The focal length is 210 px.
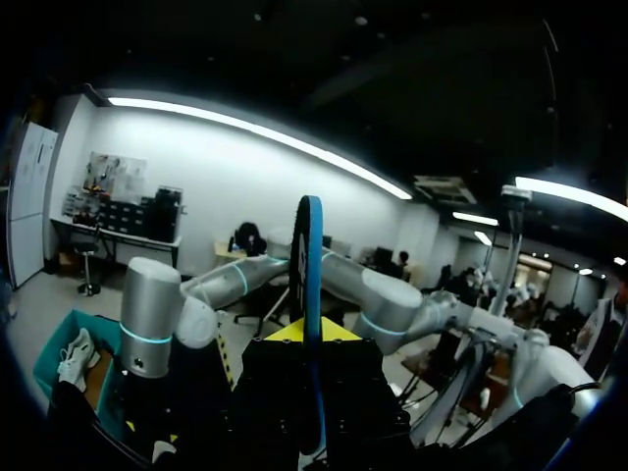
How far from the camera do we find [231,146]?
8.864 ft

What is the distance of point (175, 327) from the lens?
0.869 ft

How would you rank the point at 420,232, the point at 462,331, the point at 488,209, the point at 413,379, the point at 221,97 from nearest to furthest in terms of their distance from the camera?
the point at 462,331
the point at 413,379
the point at 221,97
the point at 488,209
the point at 420,232

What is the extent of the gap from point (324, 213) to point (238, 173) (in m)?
1.669

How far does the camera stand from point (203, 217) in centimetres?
270.6

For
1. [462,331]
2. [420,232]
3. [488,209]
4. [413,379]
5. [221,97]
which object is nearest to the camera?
[462,331]

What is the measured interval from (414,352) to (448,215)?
3.814 m

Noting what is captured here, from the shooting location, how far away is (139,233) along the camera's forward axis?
1.917 metres

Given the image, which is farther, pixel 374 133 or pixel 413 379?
pixel 374 133

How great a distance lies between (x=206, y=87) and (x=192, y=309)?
3.153 meters

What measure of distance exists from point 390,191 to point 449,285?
120.34 inches

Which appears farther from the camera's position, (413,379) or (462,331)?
(413,379)

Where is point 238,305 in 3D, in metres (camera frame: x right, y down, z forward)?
(-1.068, 0.911, 2.681)

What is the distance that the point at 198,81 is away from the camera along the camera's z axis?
76.45 inches

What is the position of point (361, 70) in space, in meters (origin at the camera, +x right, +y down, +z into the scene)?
(0.451, -1.649, 1.461)

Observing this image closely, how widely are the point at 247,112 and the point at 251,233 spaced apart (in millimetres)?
1810

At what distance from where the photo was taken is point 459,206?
397.9 cm

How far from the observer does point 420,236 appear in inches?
178.05

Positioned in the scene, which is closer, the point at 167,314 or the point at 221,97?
the point at 167,314

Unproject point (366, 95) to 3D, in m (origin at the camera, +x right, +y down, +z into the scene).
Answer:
(0.740, -2.084, 2.379)

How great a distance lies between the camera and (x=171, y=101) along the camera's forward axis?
1729 mm

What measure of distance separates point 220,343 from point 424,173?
391.9 centimetres

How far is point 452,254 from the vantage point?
6547 mm
